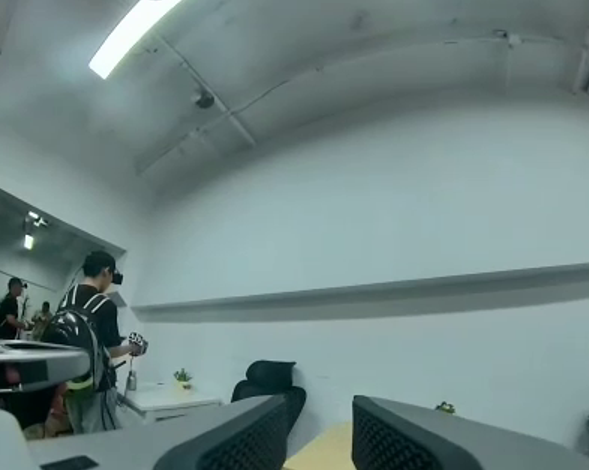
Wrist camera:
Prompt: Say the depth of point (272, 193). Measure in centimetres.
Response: 190 centimetres

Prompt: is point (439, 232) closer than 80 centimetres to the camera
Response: no

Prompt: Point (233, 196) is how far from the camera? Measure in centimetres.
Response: 217 centimetres

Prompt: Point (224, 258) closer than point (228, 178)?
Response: yes

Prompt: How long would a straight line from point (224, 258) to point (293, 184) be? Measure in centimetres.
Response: 80 centimetres

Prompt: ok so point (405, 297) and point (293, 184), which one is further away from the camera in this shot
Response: point (293, 184)

